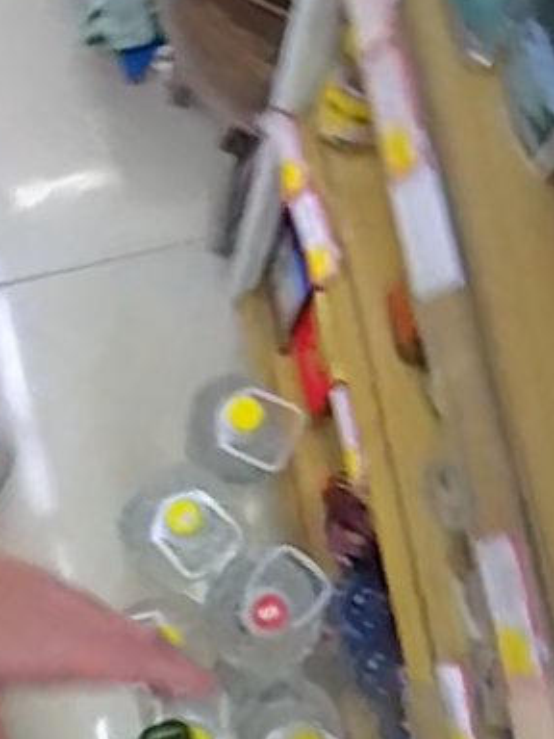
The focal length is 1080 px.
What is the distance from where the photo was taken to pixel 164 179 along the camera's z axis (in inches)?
69.62

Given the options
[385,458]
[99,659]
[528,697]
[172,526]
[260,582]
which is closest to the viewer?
[99,659]

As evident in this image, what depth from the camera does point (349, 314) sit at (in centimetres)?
105.1

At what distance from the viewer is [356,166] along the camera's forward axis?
104.1 cm

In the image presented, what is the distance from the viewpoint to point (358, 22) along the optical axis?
30.47 inches

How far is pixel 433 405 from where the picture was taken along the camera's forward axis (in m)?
0.994

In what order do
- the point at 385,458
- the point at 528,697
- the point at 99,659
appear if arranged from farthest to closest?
1. the point at 385,458
2. the point at 528,697
3. the point at 99,659

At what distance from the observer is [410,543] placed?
1.001 metres

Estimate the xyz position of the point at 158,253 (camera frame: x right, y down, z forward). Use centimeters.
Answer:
(-19.3, -18.8, 175.7)

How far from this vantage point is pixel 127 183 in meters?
1.805

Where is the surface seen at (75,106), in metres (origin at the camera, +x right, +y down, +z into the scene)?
(-0.344, -0.447, 1.852)

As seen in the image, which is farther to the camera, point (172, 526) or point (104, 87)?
point (104, 87)

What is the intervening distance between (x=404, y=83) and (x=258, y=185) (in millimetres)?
597

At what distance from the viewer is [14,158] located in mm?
1894

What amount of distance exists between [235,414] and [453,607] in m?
0.419

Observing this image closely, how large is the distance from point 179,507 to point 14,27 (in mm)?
1054

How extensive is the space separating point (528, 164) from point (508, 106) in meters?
0.039

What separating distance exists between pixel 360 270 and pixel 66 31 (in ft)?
3.461

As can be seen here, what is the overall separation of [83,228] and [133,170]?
128mm

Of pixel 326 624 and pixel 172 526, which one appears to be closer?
pixel 172 526

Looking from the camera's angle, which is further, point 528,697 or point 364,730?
point 364,730

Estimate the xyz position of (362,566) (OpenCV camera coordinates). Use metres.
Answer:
(0.106, 0.247, 1.364)

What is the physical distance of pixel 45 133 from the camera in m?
1.881
